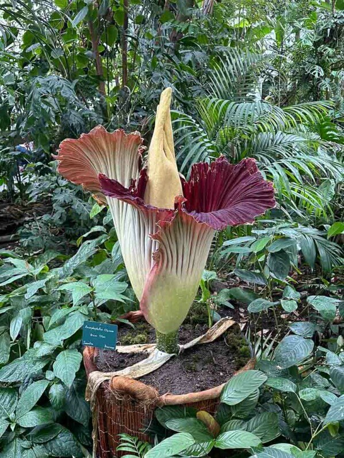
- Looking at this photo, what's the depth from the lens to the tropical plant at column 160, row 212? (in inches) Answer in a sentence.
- The camera sees the tropical plant at column 160, row 212 at a depth of 115.6 inches.
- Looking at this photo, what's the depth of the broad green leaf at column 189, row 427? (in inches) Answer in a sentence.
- The camera sees the broad green leaf at column 189, row 427 at a depth of 114.0 inches.
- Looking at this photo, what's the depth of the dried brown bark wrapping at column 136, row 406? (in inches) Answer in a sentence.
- The camera sees the dried brown bark wrapping at column 136, row 406 at a depth of 120.7 inches.
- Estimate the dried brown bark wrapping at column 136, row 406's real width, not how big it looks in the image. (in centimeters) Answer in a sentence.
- Edge to edge, the dried brown bark wrapping at column 136, row 406 spans 80.5 centimeters.
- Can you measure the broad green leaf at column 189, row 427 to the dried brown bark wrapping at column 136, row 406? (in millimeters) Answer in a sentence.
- The 3D distance between the broad green leaf at column 189, row 427 and the dried brown bark wrapping at column 136, row 406 comes to 302 millimeters.
